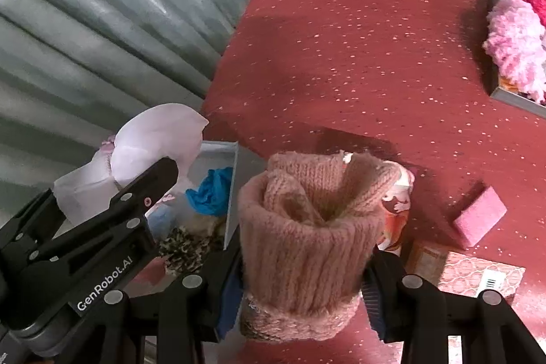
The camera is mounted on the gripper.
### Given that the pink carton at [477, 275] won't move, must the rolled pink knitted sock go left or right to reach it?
right

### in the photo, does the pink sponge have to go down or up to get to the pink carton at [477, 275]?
down

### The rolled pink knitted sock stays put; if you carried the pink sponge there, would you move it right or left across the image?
left

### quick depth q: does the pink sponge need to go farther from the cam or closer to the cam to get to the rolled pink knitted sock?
closer

